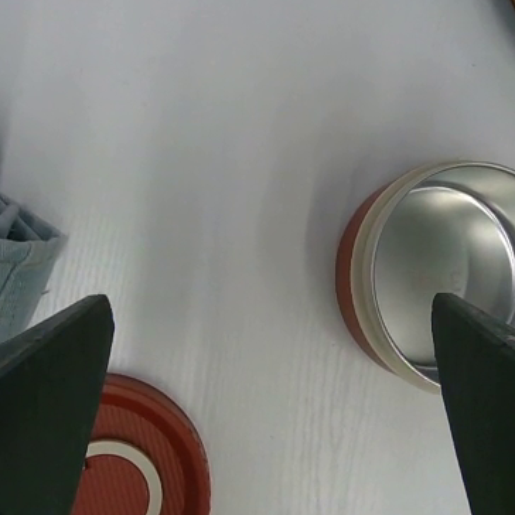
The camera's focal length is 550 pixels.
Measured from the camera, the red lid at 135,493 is twenty-six centimetres away.
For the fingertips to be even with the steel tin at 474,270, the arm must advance ten centimetres.
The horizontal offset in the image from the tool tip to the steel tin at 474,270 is twelve centimetres to the right.
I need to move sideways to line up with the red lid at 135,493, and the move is six centimetres to the left.
